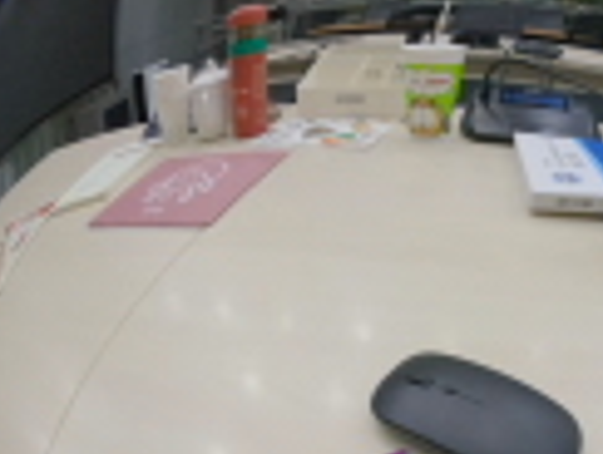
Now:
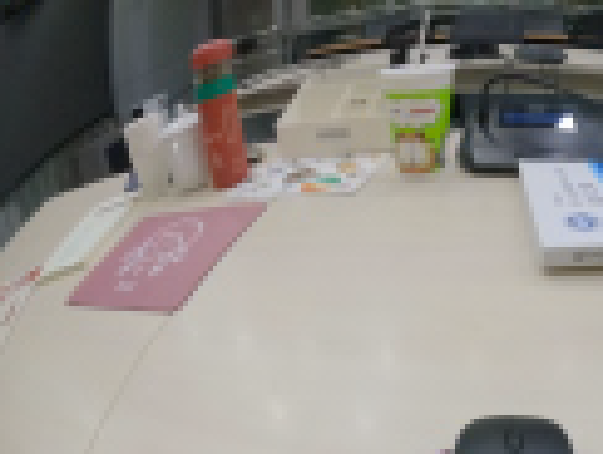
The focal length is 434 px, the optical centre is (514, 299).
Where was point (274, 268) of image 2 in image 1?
[300, 198]
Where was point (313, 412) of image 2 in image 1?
[340, 296]
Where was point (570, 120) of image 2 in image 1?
[561, 104]
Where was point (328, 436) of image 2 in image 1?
[352, 312]
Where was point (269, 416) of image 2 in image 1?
[300, 299]
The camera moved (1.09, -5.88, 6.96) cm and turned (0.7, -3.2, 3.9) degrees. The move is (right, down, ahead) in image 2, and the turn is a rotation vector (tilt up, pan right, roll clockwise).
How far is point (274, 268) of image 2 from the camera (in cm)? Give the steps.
Match in image 1: (300, 198)
Lens distortion: too large to triangulate
Depth by eye: about 35.3 cm
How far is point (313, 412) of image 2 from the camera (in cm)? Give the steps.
Match in image 1: (340, 296)
Lens distortion: too large to triangulate
Depth by eye: about 23.5 cm
